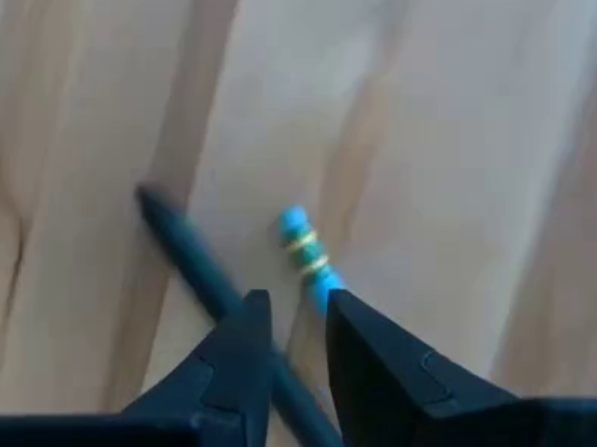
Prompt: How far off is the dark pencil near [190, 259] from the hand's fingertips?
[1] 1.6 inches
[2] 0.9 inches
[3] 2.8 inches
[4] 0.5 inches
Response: [1]

